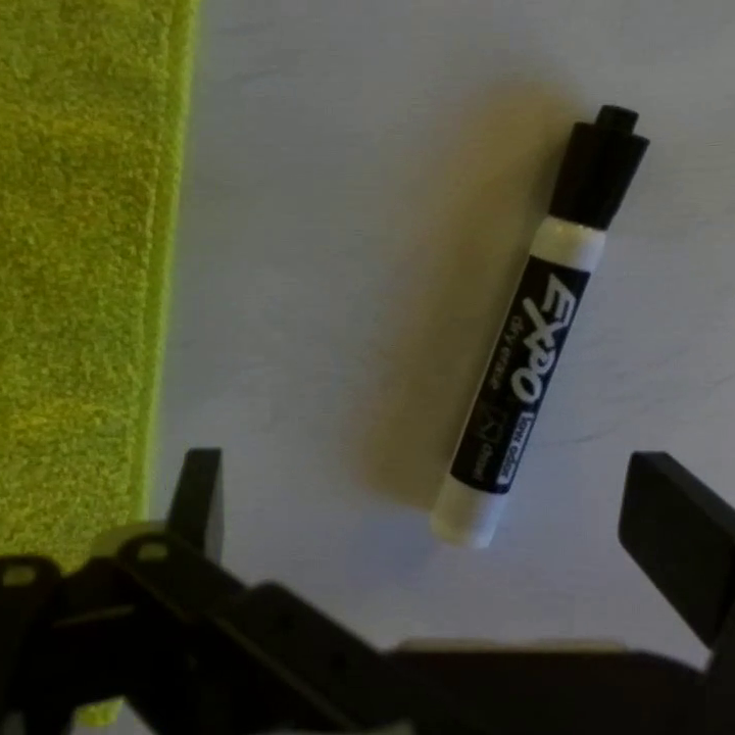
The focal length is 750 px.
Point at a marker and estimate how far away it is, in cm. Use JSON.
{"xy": [604, 149], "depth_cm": 18.3}
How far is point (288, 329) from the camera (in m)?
0.208
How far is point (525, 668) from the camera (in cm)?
9.2
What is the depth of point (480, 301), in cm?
20.9
